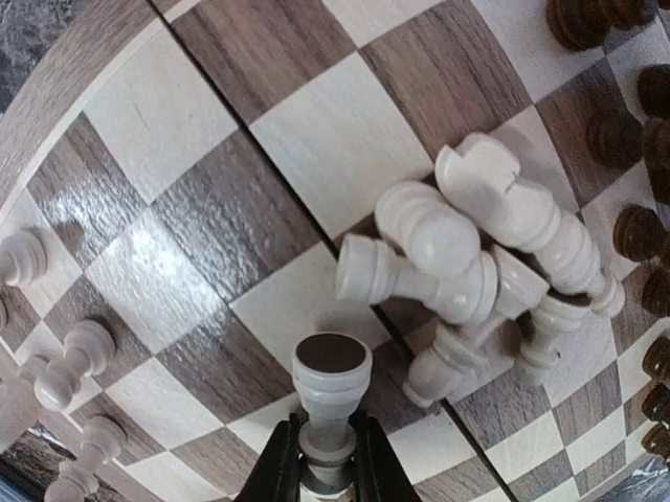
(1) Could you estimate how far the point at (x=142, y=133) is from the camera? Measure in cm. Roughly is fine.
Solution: The camera is 7 centimeters from the point at (x=142, y=133).
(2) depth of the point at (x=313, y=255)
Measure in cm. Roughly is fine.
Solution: The depth is 8 centimeters.
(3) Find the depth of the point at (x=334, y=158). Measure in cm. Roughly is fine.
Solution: Around 7 centimeters.
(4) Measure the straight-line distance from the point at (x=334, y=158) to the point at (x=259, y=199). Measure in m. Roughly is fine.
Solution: Around 0.02 meters.
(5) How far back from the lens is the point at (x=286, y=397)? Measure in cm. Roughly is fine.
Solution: I'd say 9 centimeters.
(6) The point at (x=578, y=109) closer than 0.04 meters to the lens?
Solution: Nope.
